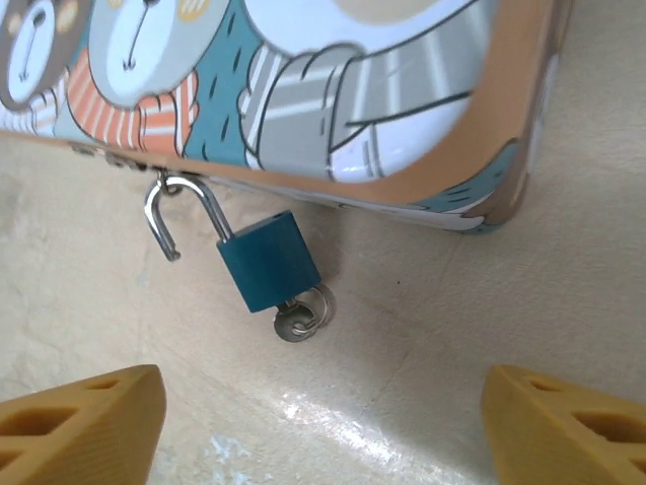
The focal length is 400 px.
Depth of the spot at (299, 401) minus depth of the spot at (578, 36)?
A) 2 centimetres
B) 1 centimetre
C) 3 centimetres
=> C)
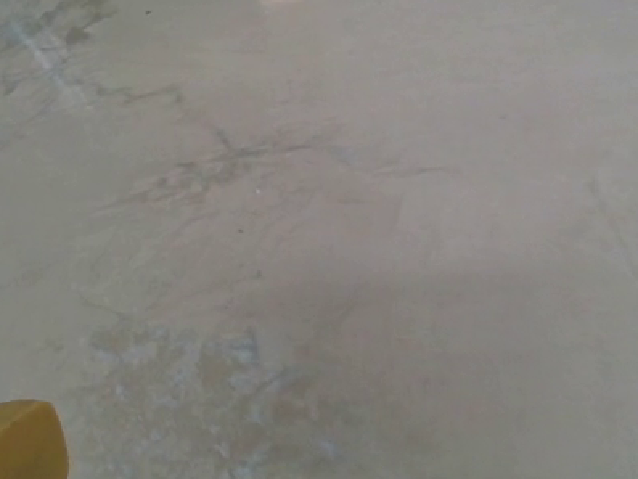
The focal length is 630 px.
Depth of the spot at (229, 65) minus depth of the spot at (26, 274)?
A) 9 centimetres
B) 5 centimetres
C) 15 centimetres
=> B)
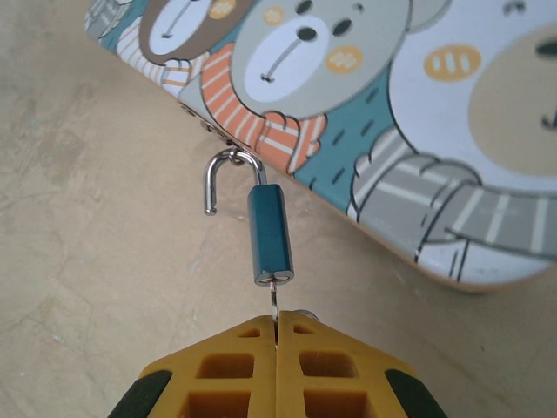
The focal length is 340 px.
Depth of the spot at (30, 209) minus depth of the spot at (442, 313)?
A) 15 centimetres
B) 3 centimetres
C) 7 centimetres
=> A)
